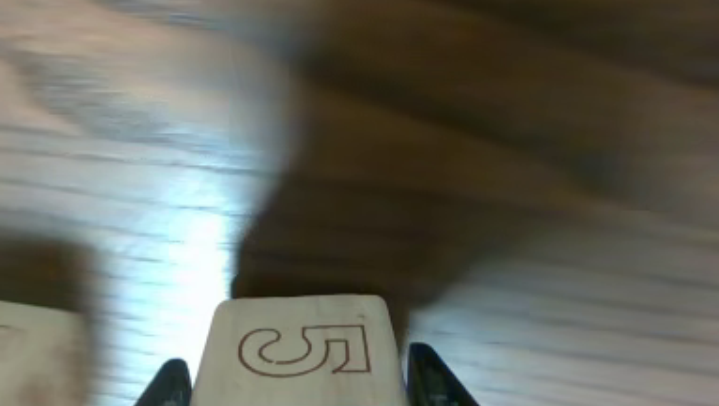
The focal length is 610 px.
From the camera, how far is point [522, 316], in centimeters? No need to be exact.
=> about 11 cm
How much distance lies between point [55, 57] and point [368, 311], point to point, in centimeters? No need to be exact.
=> about 7 cm
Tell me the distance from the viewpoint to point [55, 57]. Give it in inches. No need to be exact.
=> about 4 in
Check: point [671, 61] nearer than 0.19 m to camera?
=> yes
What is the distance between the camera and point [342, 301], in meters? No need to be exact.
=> about 0.10 m
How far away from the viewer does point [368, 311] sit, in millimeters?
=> about 100 mm
